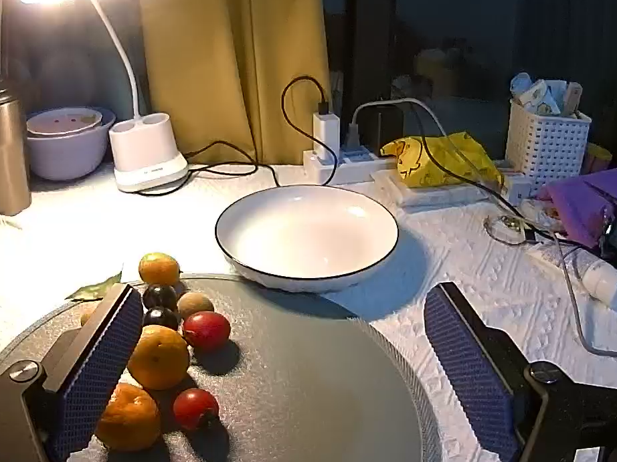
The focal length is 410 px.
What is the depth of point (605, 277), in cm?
28.1
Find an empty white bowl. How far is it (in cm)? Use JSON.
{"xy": [307, 232], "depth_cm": 43.1}
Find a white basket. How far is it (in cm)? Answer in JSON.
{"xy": [548, 138], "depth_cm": 45.3}
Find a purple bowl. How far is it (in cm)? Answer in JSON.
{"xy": [68, 142], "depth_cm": 49.3}
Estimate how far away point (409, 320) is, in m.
0.31
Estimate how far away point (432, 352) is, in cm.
27.5
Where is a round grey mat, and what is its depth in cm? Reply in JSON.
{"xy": [302, 439], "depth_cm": 21.2}
